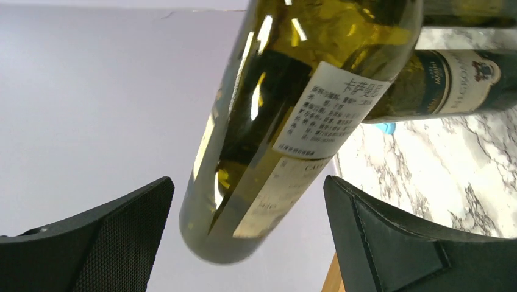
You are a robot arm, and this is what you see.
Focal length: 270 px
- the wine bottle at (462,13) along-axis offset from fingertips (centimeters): 15.8
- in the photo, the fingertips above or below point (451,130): below
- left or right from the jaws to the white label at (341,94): right
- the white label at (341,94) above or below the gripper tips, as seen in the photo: above
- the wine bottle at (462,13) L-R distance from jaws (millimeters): 187 right
